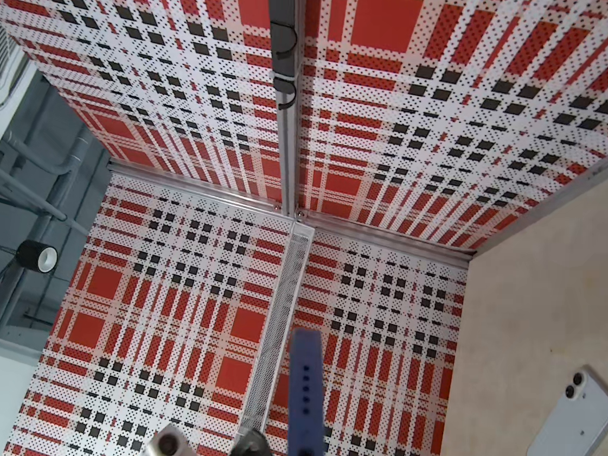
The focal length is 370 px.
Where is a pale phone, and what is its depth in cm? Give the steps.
Pixel: (586, 413)
Endpoints: (547, 419), (593, 451)
Size in the image = √((593 − 547)² + (451 − 419)²) = 56 px
True size ≈ 6.3 cm
Distance from the camera = focal length × true size ÷ size in the image = 370 × 6.3 ÷ 56 = 41.6 cm
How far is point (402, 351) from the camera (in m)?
0.88
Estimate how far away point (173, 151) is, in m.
0.83
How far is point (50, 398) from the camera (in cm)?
84.2
